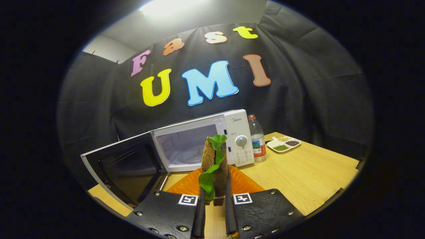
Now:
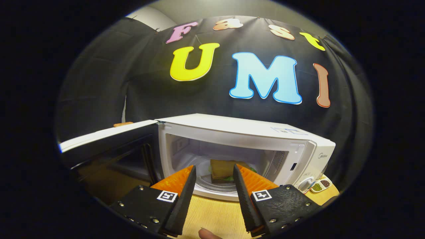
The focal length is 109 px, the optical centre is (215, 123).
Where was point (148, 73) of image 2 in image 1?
[127, 105]
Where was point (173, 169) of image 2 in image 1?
[168, 158]
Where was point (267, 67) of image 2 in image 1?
[206, 76]
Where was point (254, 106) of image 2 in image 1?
[206, 106]
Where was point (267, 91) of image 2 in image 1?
[211, 93]
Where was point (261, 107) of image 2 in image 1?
[211, 105]
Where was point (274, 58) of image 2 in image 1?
[210, 66]
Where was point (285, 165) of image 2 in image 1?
[219, 133]
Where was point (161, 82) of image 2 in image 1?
[140, 110]
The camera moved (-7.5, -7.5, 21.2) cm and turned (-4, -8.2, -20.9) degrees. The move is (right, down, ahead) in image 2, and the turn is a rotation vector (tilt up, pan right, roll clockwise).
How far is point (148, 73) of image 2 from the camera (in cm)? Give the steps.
In image 1: (127, 105)
Lens distortion: too large to triangulate
Depth by eye ~ 58.1 cm
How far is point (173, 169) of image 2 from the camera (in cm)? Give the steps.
In image 1: (168, 158)
Lens distortion: too large to triangulate
Depth by eye ~ 27.3 cm
